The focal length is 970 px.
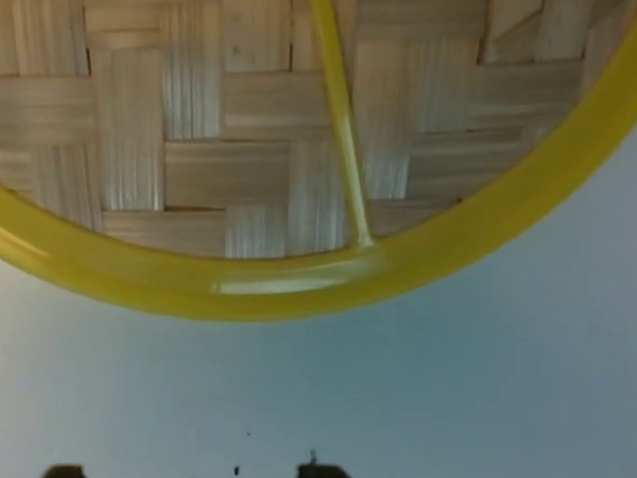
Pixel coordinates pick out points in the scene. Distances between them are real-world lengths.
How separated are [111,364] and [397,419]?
7.2cm

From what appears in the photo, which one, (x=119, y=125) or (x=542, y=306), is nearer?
(x=119, y=125)

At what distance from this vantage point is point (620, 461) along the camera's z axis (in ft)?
0.85

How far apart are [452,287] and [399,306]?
0.045ft

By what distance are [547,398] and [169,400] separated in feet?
0.31

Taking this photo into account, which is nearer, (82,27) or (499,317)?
(82,27)

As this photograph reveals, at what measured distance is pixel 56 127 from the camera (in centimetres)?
20.5

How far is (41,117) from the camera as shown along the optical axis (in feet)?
0.67

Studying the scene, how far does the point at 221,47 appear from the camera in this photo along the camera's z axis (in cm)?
20.6

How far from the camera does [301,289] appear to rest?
222 mm

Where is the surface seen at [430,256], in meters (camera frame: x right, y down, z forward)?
(0.025, 0.004, 0.228)

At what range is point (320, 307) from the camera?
0.22 m

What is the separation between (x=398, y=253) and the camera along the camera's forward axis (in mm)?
226

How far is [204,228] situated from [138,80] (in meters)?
0.04

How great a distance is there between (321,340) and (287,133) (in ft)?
0.18

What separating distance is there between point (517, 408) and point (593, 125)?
0.07 metres

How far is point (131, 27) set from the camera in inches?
7.96

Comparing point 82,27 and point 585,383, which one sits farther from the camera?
point 585,383

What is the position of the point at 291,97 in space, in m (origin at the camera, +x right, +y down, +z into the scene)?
(-0.006, -0.030, 0.212)

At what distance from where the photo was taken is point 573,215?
252 millimetres

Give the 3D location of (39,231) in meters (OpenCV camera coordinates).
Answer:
(-0.061, -0.002, 0.208)
